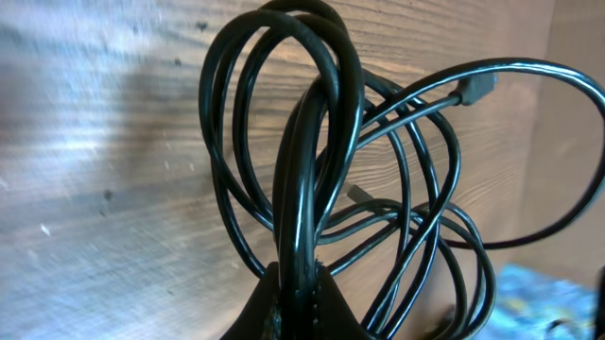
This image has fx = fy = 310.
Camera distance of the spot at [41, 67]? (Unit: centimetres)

11.3 centimetres

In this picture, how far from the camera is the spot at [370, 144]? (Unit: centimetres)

26.8 centimetres

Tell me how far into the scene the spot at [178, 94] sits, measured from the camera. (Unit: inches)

5.9 inches

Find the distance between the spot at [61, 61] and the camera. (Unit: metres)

0.117 metres

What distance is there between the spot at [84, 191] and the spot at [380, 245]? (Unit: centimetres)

25.8 centimetres

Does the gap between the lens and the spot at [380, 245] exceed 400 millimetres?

No

